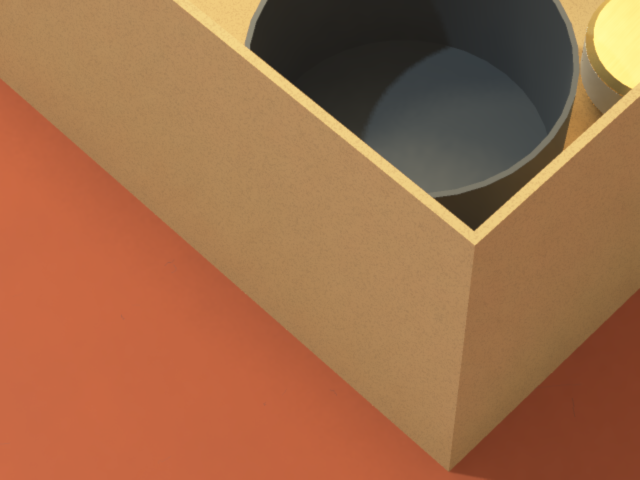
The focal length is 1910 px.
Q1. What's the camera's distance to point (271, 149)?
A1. 85.5 centimeters

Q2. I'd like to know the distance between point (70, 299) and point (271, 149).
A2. 20.0 centimeters

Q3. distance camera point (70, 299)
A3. 100.5 centimeters

